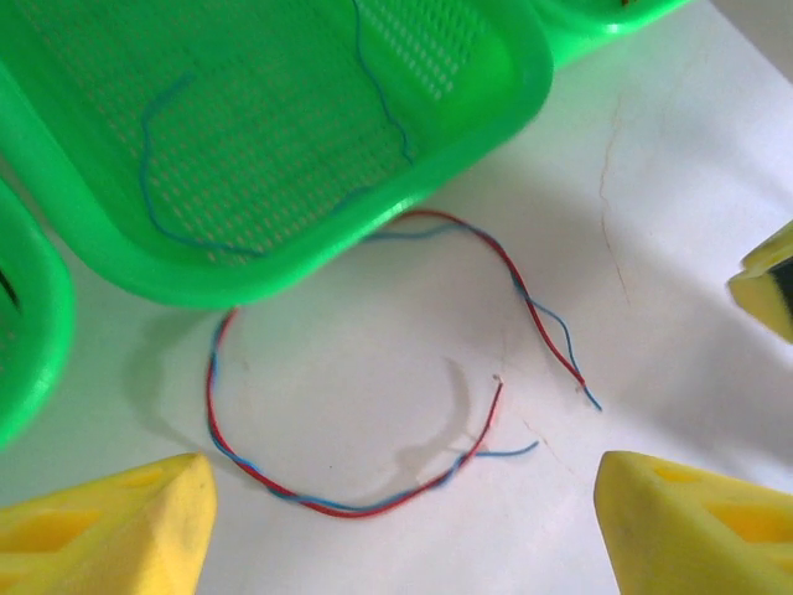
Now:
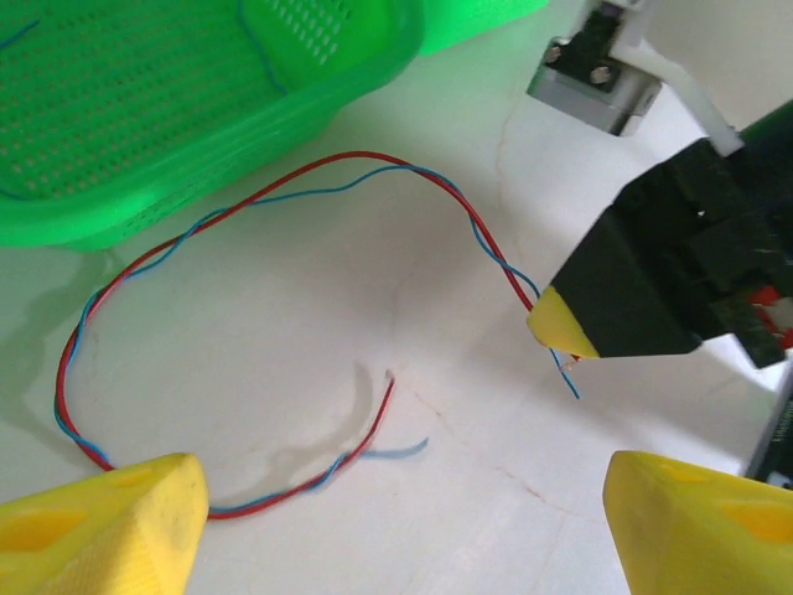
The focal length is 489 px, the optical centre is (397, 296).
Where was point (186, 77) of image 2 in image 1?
[312, 116]
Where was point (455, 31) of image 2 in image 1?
[563, 58]
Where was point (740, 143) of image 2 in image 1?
out of view
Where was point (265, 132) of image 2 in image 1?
[411, 191]
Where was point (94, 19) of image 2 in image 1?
[233, 66]
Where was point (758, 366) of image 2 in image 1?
out of view
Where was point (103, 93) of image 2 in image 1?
[242, 136]
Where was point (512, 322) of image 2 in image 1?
[615, 352]
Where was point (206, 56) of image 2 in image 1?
[329, 95]
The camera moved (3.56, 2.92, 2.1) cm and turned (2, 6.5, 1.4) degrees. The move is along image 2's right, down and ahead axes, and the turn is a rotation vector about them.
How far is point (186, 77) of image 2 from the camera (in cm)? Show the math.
Match in image 1: (312, 116)
Lens distortion: small
Corrected for the turn = (312, 116) rotated by (-2, -6.5, -1.4) degrees = (251, 133)
Shift in x = 251 - 186 = 65 px
Pixels from centre = 251 - 397 = -146 px
Depth = (focal length * move right - pixels from centre * move ahead) / shift = (489 * 3.56 - (-146) * 2.1) / 65 = (1740.84 - (-306.6)) / 65 = 2047.44 / 65 = 31.5 cm
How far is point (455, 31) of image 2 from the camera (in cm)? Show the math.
Match in image 1: (563, 58)
Lens distortion: small
Corrected for the turn = (563, 58) rotated by (-2, -6.5, -1.4) degrees = (496, 82)
Shift in y = 82 - 31 = 51 px
Pixels from centre = 82 - 296 = -214 px
Depth = (focal length * move down - pixels from centre * move ahead) / shift = (489 * 2.92 - (-214) * 2.1) / 51 = (1427.88 - (-449.4)) / 51 = 1877.28 / 51 = 36.8 cm
